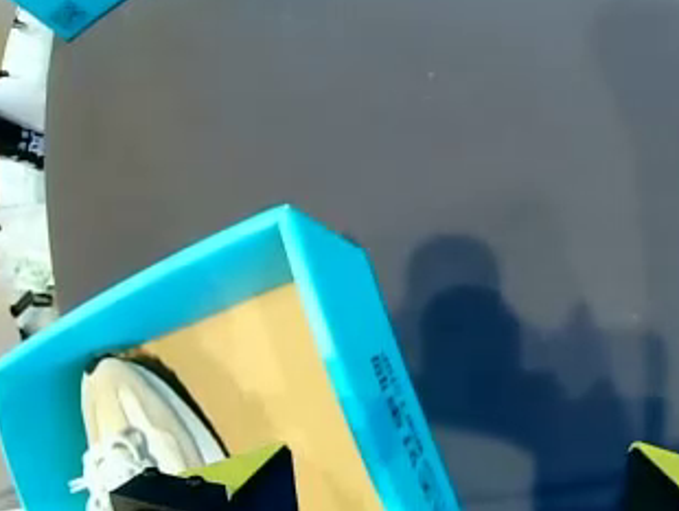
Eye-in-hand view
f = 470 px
Which of these two is further from the camera: pixel (408, 106), the shoe at (136, 441)?
=> Comparing pixel (408, 106) with the shoe at (136, 441), the object at greater depth is pixel (408, 106).
Which has more distance from the camera: pixel (353, 29) or pixel (325, 301)?
=> Seen from the camera, of pixel (325, 301) and pixel (353, 29) the further one is pixel (353, 29).
Estimate how far from the lens pixel (99, 264) is. In cm, please. A rough figure will do.
=> The estimated depth of pixel (99, 264) from the camera is 42 centimeters.
Given pixel (382, 244) and pixel (263, 16), return the one closer to the camera.
=> Between pixel (382, 244) and pixel (263, 16), the one closer to the camera is pixel (382, 244).
Give the depth of pixel (434, 380) relative to the camera. In cm, please. A rough figure will do.
=> The camera is separated from pixel (434, 380) by 32 centimeters.
